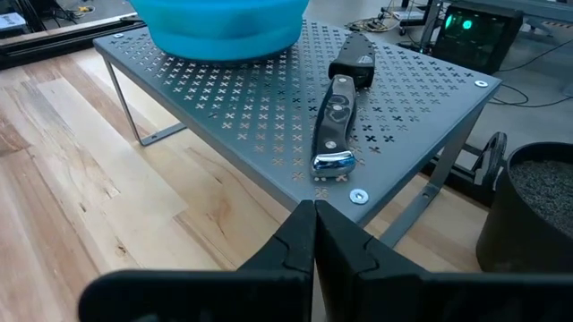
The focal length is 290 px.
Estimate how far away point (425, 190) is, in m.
0.325
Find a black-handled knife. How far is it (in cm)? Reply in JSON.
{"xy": [351, 68], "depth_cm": 21.8}
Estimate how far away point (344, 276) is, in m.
0.066
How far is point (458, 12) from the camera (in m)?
2.384
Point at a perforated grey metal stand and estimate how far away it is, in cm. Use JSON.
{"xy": [247, 104], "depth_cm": 20.8}
